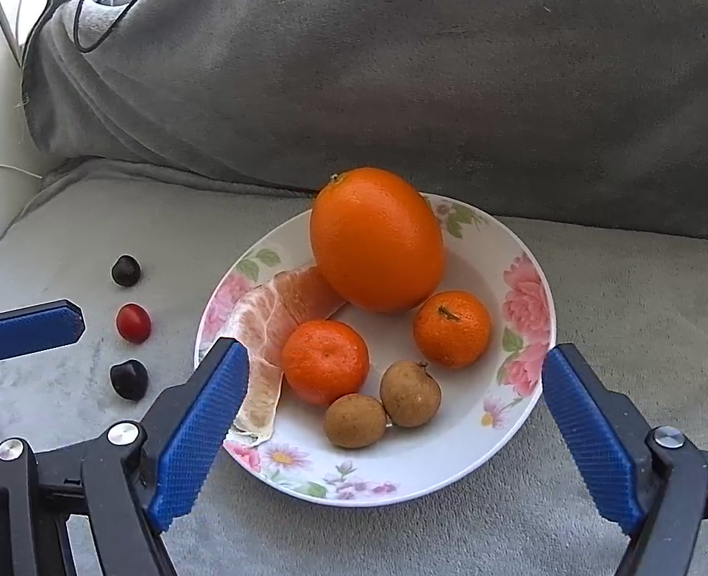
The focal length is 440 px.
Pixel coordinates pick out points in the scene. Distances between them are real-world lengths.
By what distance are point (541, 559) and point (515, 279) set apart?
0.445 ft

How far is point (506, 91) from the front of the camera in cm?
19.6

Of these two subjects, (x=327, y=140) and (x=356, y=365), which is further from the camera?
(x=327, y=140)

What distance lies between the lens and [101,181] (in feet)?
1.409

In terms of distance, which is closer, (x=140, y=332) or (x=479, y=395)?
(x=479, y=395)

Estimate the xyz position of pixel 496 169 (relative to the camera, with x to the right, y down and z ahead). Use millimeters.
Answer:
(85, -70, 242)

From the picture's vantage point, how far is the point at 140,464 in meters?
0.073

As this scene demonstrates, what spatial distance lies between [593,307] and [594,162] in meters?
0.082

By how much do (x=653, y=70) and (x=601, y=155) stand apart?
6.1 cm

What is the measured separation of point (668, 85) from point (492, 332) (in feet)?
0.501

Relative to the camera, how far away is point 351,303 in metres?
0.224

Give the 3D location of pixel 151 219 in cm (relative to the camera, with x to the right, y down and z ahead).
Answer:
(-18.2, -5.6, 35.6)

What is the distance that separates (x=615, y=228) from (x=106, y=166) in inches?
19.82

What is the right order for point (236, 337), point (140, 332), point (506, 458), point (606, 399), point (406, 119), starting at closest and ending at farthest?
point (606, 399), point (506, 458), point (236, 337), point (406, 119), point (140, 332)

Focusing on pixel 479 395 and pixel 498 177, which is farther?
pixel 498 177

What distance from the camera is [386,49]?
201mm

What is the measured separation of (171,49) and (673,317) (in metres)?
0.349

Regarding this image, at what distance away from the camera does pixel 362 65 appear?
8.32 inches

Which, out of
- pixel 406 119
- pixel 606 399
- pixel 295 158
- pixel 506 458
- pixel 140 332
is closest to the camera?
pixel 606 399

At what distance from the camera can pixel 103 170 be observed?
0.436 metres

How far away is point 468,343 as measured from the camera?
0.189 m

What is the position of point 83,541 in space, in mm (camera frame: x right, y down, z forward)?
(-157, 150, 182)

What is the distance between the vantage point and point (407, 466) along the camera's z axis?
16.6cm
